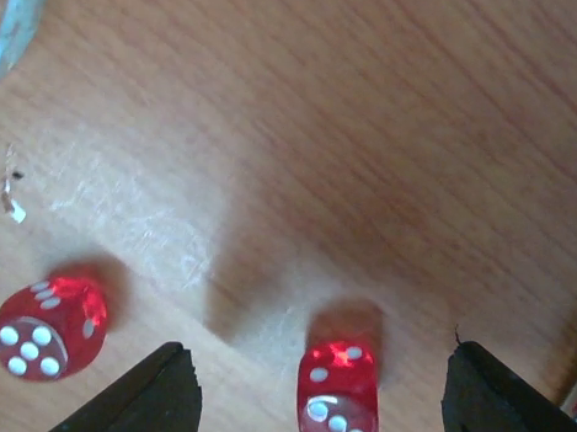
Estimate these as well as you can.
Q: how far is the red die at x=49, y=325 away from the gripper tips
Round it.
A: ~5 centimeters
